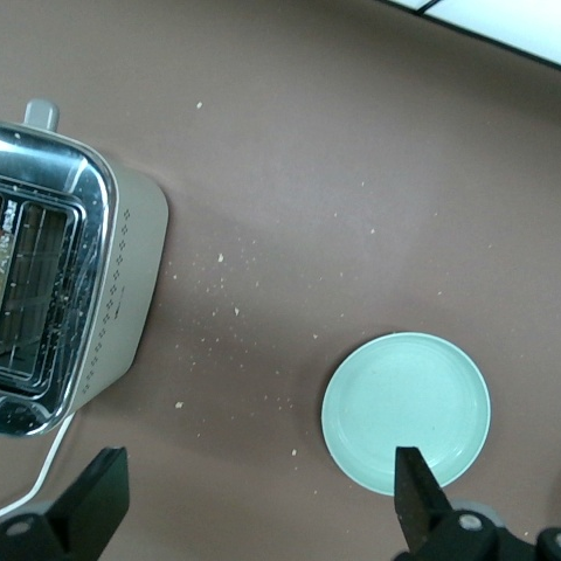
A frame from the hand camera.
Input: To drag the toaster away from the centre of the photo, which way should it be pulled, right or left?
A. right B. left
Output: B.
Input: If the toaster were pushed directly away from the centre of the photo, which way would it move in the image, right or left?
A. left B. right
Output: A.
